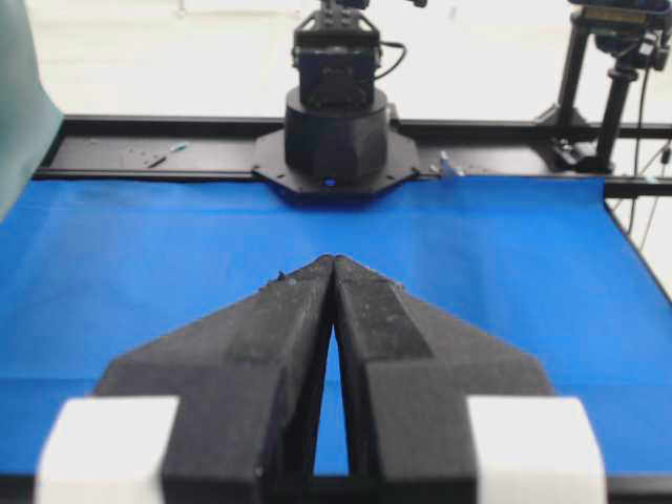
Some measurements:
[INFO] point (240, 99) z distance from camera: 103.7 inches
[INFO] camera range to point (459, 104): 97.1 inches
[INFO] point (61, 161) to point (475, 434) depth separation: 29.7 inches
[INFO] range to point (475, 125): 35.8 inches
[INFO] estimated depth of point (319, 148): 29.0 inches
[INFO] straight-line distance point (475, 434) to point (319, 148): 26.4 inches
[INFO] camera-to-point (397, 228) distance: 28.0 inches
[INFO] true distance point (61, 161) to point (397, 228): 17.0 inches
